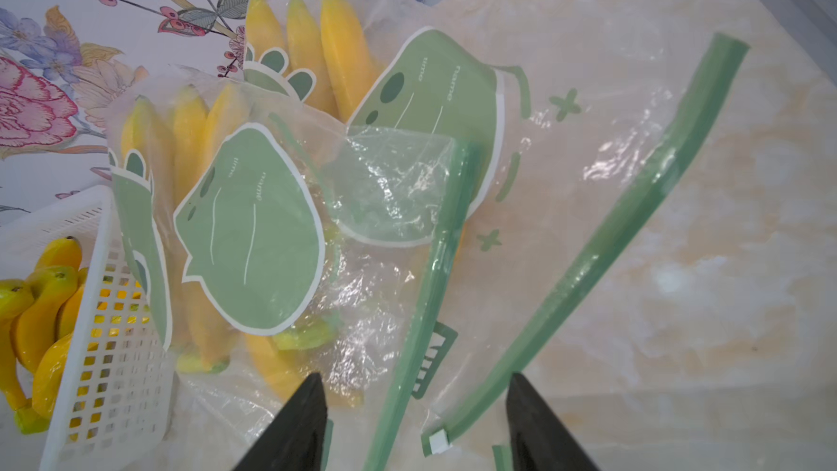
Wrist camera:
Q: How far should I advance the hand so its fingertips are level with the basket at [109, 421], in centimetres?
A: 11.0 centimetres.
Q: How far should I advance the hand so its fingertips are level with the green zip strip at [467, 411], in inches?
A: 3.1 inches.
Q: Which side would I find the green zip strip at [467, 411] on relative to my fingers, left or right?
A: Right.
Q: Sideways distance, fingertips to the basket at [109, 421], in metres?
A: Left 0.275 metres.
